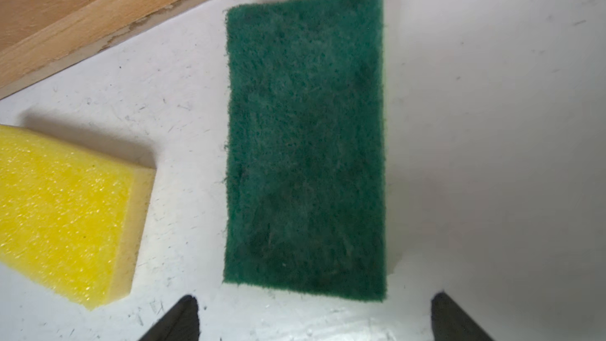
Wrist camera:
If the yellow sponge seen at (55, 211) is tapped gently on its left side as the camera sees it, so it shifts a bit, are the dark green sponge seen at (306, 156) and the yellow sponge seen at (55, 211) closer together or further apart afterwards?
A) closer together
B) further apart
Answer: A) closer together
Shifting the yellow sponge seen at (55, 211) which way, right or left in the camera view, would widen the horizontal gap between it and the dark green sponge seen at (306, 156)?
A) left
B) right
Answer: A) left
